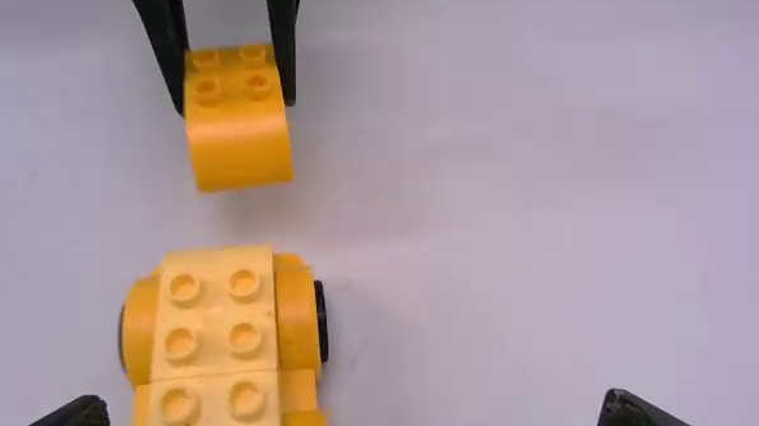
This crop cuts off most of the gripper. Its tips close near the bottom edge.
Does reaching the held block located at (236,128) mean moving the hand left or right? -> left
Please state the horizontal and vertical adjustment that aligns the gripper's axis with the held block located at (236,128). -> left: 0.037 m / up: 0.034 m
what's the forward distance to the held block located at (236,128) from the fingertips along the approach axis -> 0.088 m
